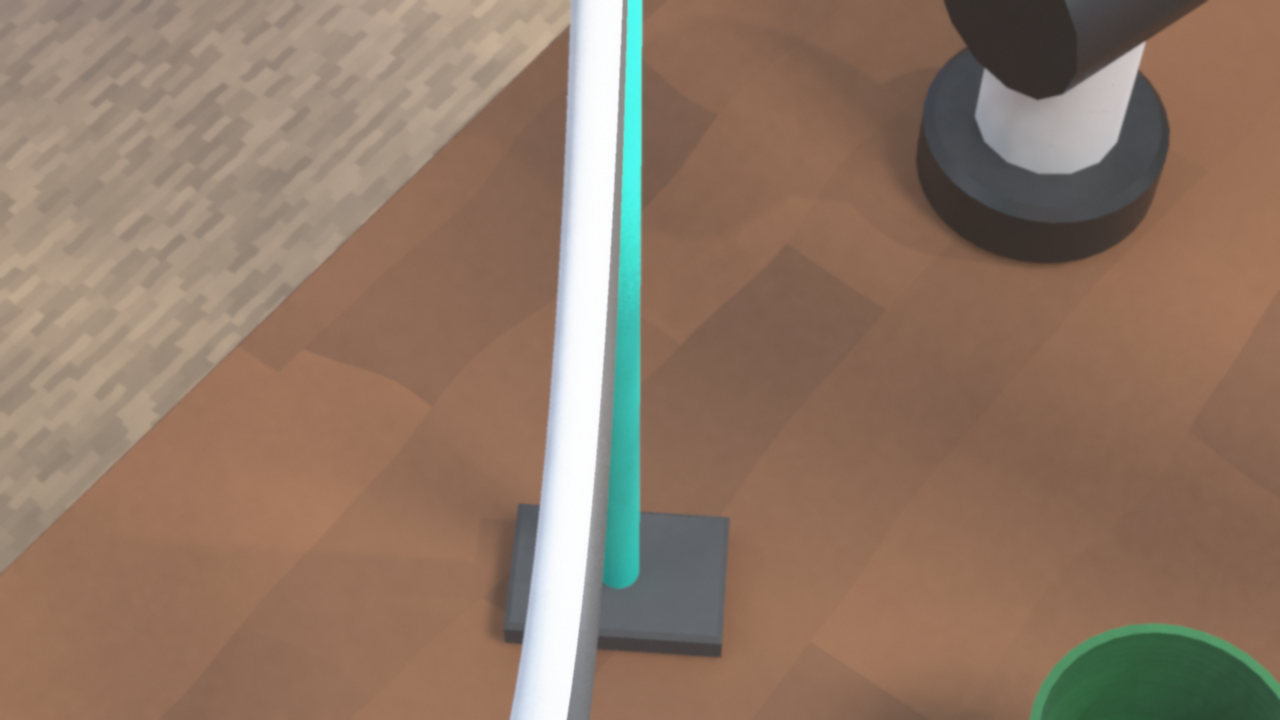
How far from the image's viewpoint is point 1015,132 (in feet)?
2.827

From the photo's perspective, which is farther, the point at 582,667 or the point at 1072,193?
the point at 1072,193

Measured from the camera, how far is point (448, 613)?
0.812m

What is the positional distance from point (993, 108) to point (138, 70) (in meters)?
1.116

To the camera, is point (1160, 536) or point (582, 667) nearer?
point (582, 667)

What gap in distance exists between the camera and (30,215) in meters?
1.756

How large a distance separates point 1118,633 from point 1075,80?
210 millimetres

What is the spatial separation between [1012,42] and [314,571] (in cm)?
31.2

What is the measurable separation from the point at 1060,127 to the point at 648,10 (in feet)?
0.656

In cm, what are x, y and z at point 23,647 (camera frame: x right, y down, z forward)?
(-21.7, 10.1, 80.5)

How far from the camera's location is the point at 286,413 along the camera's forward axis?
857 mm

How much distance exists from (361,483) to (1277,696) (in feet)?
1.115

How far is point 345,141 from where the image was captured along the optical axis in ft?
5.890

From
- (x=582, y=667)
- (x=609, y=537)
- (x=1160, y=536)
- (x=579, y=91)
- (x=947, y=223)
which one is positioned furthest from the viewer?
(x=947, y=223)

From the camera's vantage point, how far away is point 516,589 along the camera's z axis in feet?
2.627

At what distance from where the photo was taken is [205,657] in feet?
2.634

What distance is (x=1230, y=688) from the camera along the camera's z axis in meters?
0.690

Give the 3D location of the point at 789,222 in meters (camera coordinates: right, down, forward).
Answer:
(0.059, -0.054, 0.905)

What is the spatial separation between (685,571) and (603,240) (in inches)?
12.30

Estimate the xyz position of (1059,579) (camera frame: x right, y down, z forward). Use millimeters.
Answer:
(151, 79, 820)

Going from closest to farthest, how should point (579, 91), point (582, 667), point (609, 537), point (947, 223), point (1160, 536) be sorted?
1. point (579, 91)
2. point (582, 667)
3. point (609, 537)
4. point (1160, 536)
5. point (947, 223)

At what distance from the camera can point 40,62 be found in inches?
72.36
